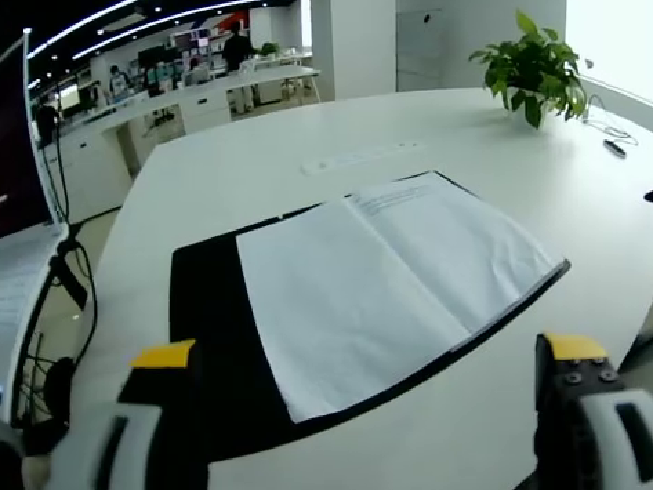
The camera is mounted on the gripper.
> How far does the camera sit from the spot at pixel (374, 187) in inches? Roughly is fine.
The camera is 19 in from the spot at pixel (374, 187).
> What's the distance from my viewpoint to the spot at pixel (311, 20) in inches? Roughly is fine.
Depth: 97 in.
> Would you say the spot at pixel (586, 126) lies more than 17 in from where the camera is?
Yes.
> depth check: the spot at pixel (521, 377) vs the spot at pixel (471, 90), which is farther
It would be the spot at pixel (471, 90).
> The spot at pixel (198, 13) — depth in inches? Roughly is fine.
Roughly 177 in.
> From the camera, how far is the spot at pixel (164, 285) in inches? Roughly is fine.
About 14 in.
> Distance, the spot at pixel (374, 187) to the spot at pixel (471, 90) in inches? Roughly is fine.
Best guess: 45 in.
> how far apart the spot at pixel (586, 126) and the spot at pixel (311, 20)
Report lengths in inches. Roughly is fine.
Approximately 114 in.
